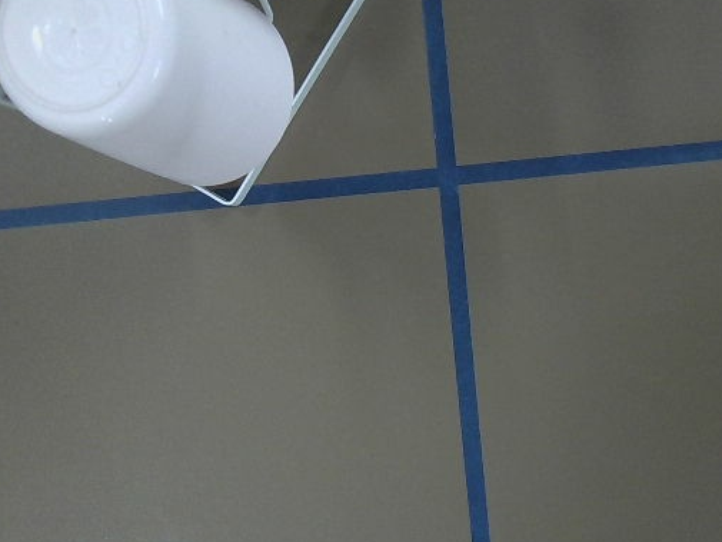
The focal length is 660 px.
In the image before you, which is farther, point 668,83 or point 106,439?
point 106,439

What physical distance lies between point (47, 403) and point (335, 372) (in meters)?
0.156

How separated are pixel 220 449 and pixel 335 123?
18.5 cm

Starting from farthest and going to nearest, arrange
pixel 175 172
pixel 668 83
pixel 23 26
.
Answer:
1. pixel 668 83
2. pixel 175 172
3. pixel 23 26

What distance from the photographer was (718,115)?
33.7 centimetres

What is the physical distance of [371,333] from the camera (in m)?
0.355

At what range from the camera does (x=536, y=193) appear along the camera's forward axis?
0.346 meters

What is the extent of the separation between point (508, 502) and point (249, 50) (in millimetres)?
265

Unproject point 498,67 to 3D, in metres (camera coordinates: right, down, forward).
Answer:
(0.071, -0.105, 0.343)

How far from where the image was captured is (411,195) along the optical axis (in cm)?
35.0

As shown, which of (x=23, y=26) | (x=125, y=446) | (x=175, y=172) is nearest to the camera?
(x=23, y=26)

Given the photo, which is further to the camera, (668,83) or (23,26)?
(668,83)

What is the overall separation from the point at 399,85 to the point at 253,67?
0.430 feet

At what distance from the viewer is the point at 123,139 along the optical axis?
20.3cm

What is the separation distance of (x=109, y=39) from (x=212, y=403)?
0.722 ft

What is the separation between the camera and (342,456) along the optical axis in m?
0.360

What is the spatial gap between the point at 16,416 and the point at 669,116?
1.256ft

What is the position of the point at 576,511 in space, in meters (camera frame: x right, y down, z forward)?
(0.117, 0.131, 0.354)

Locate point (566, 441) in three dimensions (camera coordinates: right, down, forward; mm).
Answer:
(111, 92, 352)

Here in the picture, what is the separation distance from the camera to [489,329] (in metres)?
0.351

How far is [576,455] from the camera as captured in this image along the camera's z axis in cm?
35.2

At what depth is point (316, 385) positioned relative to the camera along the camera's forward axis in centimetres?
35.8

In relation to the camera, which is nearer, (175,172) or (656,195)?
(175,172)
